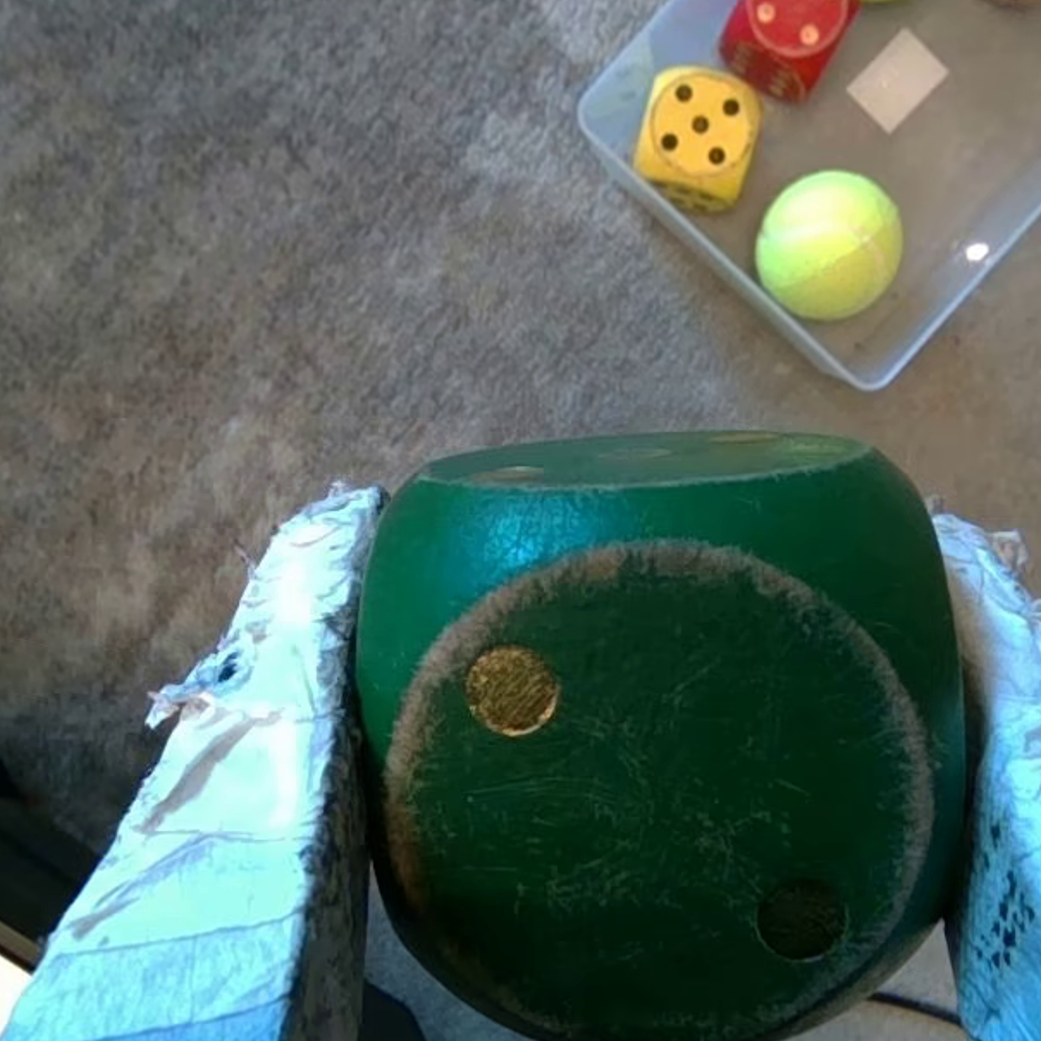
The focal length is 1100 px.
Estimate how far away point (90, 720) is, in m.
0.577
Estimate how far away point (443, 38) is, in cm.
53.5
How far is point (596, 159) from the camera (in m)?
0.540
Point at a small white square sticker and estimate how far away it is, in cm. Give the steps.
Pixel: (897, 78)
Opposite edges: (866, 111), (928, 49)
Apparent size = √((928 − 866)² + (111 − 49)²) = 88 px
True size ≈ 4.1 cm
Depth = focal length × true size ÷ apparent size = 1100 × 4.1 ÷ 88 = 51.2 cm
